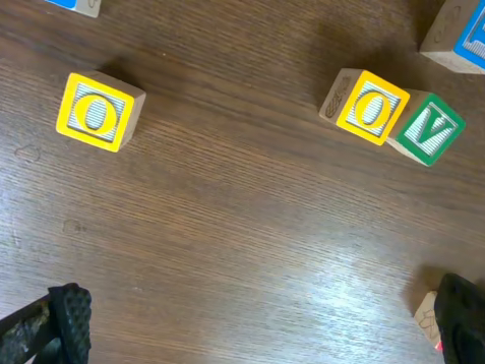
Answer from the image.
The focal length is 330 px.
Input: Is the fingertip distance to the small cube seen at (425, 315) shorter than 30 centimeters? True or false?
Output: true
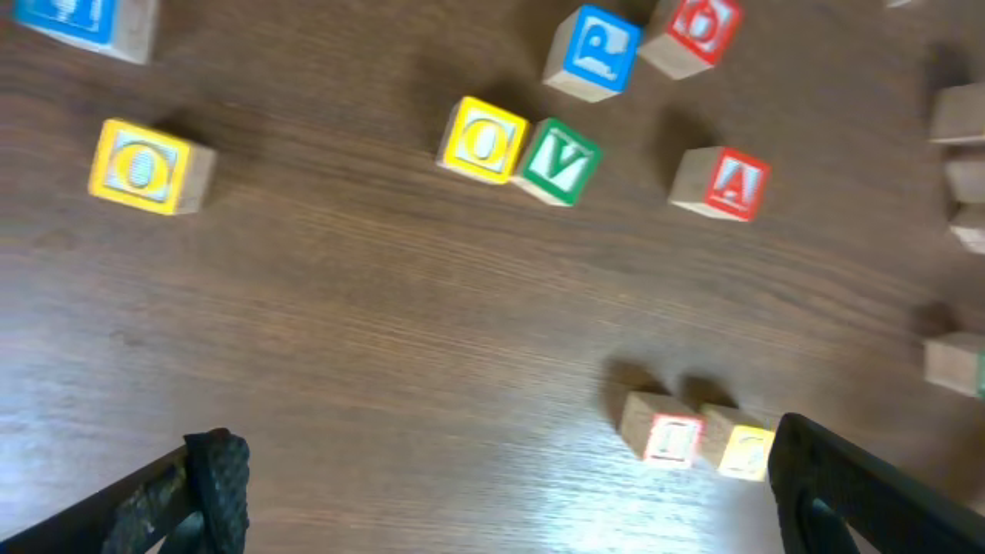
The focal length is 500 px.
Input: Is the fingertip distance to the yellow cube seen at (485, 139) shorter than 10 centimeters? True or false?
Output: false
